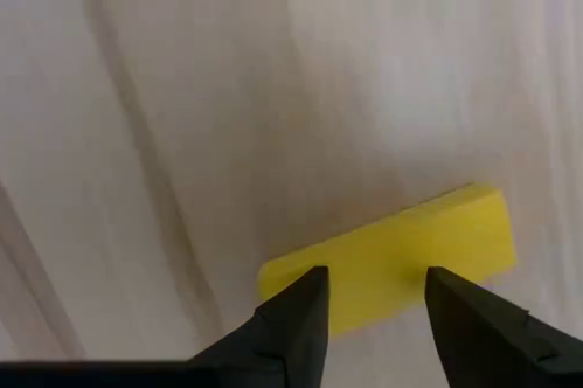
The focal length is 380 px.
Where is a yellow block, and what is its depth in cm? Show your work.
Pixel: (372, 306)
Opposite edges: (372, 222), (404, 308)
Size in pixels = √((404 - 372)² + (308 - 222)²) = 92 px
True size ≈ 2.9 cm
Depth = focal length × true size / size in pixels = 380 × 2.9 / 92 = 12.0 cm
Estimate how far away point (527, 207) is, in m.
0.121
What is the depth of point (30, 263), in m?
0.115
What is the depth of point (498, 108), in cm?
11.2
